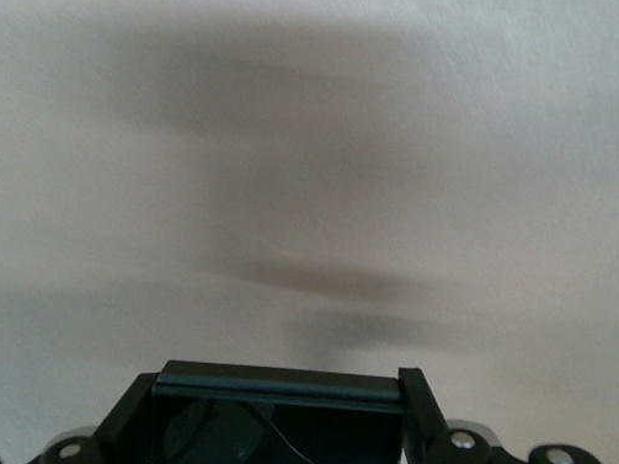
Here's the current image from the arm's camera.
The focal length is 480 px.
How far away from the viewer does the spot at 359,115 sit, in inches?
6.5
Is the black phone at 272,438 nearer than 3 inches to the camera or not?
nope
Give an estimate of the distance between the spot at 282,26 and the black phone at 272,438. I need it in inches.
5.0
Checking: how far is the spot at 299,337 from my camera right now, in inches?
7.8
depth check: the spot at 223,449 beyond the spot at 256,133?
nope
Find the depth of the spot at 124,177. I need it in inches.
7.1
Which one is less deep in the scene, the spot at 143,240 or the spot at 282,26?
spot at 282,26
